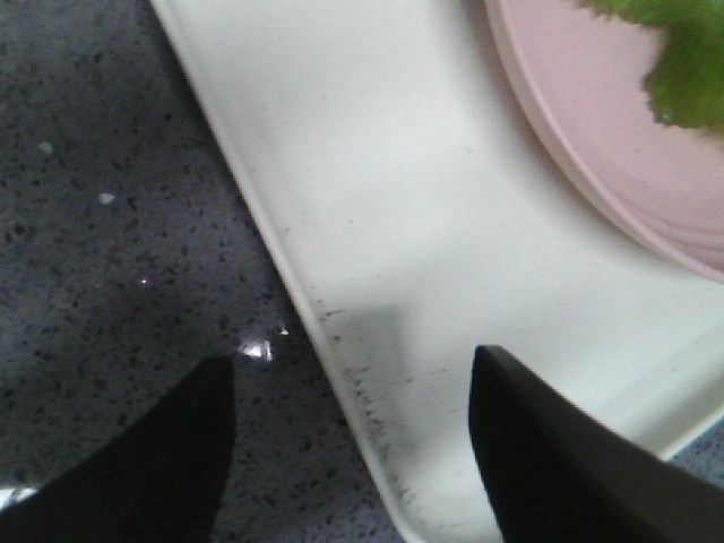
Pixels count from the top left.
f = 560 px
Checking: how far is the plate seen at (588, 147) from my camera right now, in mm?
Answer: 176 mm
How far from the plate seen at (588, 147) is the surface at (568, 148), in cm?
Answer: 3.7 cm
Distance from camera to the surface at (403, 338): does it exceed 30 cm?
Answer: no
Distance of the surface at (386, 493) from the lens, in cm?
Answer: 15.3 cm
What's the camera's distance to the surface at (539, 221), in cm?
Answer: 17.2 cm
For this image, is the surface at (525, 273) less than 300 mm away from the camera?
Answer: yes
